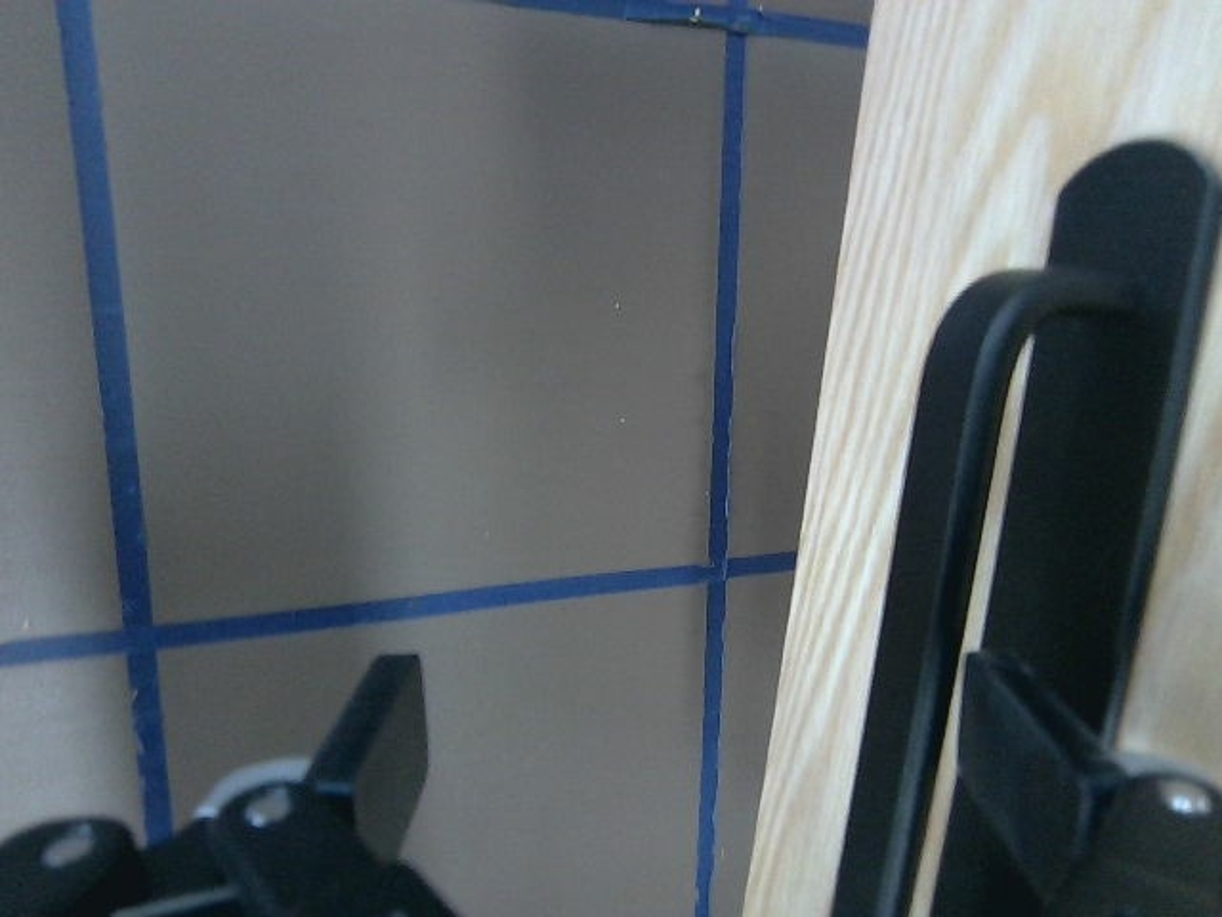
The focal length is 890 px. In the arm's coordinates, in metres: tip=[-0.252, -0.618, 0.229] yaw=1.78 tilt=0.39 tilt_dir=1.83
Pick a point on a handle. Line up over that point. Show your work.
Handle: at (936, 574)
Going straight down, the gripper lands at: (458, 459)
Gap right in the image ~ 0.027 m
Gap up in the image ~ 0.023 m (measured parallel to the ground, though from here the point appears below the landing spot)
Image right, in the arm's axes = (cos(yaw), sin(yaw)) = (cos(1.78), sin(1.78)) = (-0.208, 0.978)
Image up, in the arm's axes = (-sin(yaw), cos(yaw)) = (-0.978, -0.208)
Move = gap right * image right + gap up * image up = 0.027 * (-0.208, 0.978) + 0.023 * (-0.978, -0.208) = (-0.028, 0.022) m
New position = tip + move = (-0.252, -0.618) + (-0.028, 0.022) = (-0.280, -0.596) m
Length of the move = sqrt((-0.028)**2 + 0.022**2) = 0.036 m
Lined up already (within 0.02 m)? 0.036 >= 0.02, so no
